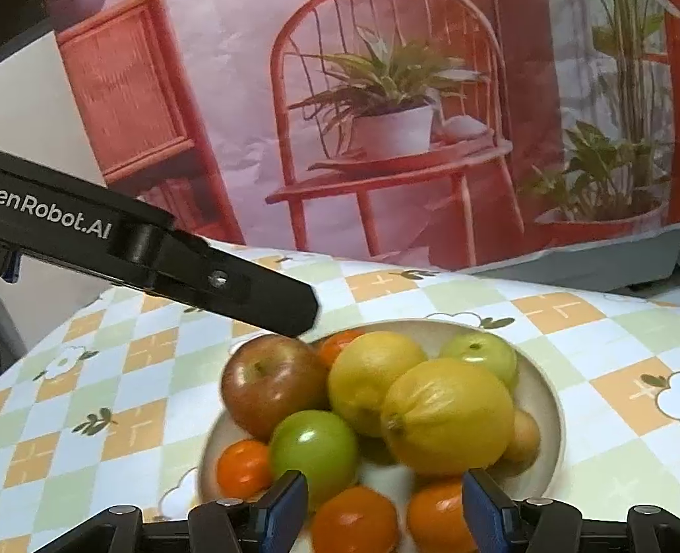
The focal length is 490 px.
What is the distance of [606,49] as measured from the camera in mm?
799

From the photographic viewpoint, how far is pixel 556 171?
0.913 m

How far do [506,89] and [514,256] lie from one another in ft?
1.152

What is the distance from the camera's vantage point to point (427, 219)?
36.81 inches

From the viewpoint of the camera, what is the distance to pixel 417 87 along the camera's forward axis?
32.42 inches

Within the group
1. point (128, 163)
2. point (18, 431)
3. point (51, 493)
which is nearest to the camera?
point (51, 493)

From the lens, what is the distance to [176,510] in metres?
0.259

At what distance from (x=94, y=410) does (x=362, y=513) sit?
28.7cm

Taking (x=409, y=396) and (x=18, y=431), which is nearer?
(x=409, y=396)

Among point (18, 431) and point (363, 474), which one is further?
point (18, 431)

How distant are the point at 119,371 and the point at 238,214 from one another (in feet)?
1.679

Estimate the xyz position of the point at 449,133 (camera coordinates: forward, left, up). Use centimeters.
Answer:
(86.6, -19.3, 26.7)

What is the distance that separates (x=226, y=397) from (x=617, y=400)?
0.747 feet

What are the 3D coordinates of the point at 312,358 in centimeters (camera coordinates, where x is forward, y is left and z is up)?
(26.6, 1.5, -4.4)

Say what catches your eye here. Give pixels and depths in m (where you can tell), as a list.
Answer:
- paler green fruit (480,358)
- red apple (274,385): 0.256 m
- plate (546,391): 0.238 m
- green apple (315,454): 0.215 m
- small orange (241,467): 0.239 m

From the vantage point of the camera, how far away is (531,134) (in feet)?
2.879

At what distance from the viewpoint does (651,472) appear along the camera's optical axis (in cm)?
19.8

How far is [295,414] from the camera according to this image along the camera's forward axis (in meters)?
0.237
